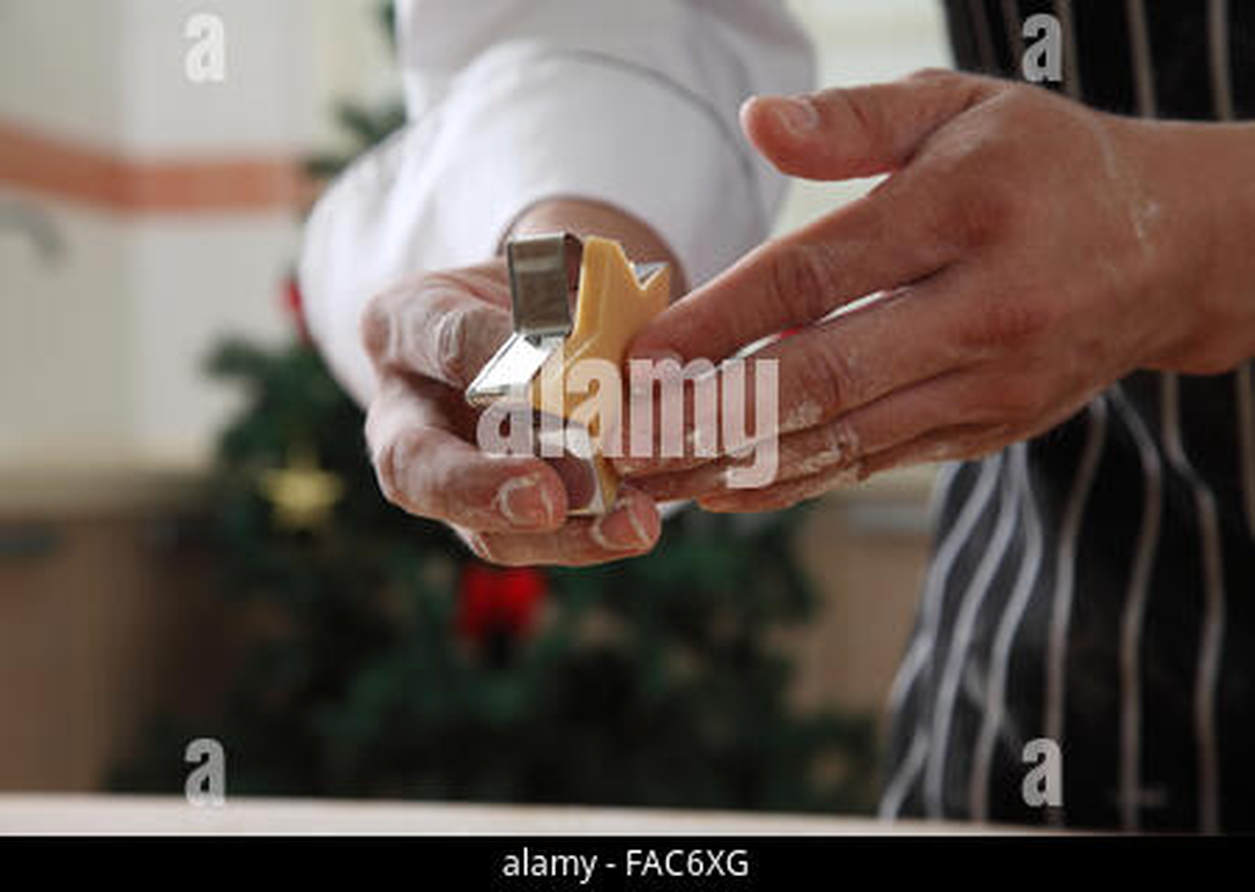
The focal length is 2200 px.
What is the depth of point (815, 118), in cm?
50.3
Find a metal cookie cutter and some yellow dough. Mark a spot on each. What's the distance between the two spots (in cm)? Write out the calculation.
Metal cookie cutter: pixel (536, 347), depth ≈ 49.2 cm
Yellow dough: pixel (601, 335), depth ≈ 49.9 cm
Gap across the image ≈ 1.5 cm
Depth gap = 49.9 - 49.2 = 0.7 cm
Straight-line distance = √(gap across the image² + depth gap²) = √(1.5² + 0.7²) = 1.7 cm
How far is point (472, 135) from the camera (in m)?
0.692
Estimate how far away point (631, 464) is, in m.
0.507
